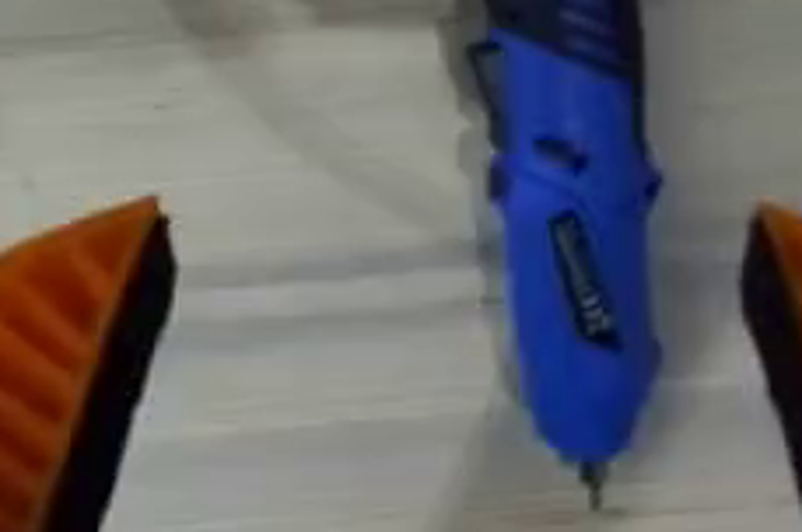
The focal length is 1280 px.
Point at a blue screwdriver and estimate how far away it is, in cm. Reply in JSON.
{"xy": [558, 57], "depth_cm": 38.4}
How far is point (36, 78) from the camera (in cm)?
41.7
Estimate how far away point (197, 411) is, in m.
0.461
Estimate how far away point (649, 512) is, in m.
0.485
